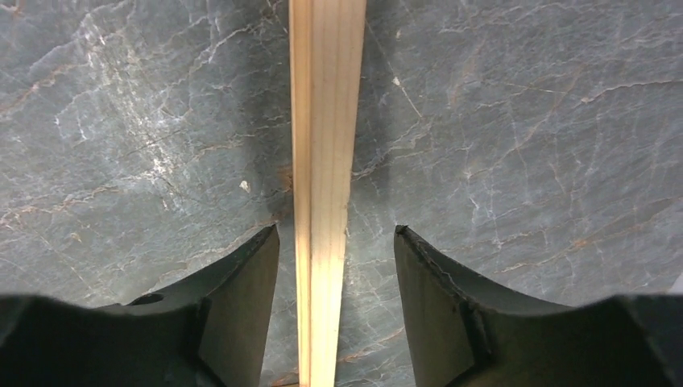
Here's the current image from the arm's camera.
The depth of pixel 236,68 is 5 in.
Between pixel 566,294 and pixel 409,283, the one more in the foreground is pixel 409,283.
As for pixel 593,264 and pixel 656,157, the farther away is pixel 593,264.
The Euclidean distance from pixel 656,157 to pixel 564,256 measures 3 in.
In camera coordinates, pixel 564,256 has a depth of 8 in.
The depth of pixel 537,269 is 9 in.
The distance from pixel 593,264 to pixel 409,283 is 7 in.
